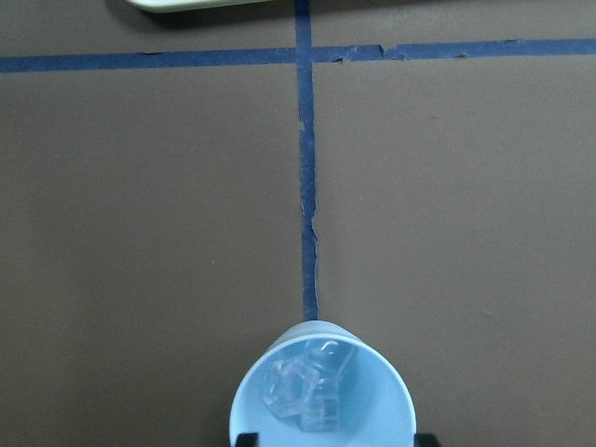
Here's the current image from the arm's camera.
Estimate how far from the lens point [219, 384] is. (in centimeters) Its depth is about 26.1cm.
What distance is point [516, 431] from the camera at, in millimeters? 259mm.
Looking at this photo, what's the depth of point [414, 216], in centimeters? 26.4cm from the camera.
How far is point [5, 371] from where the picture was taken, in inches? Point [5, 371] sits about 10.3in away.
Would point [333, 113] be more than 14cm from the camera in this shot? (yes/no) Yes
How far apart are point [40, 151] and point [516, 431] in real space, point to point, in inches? About 13.3in apart.
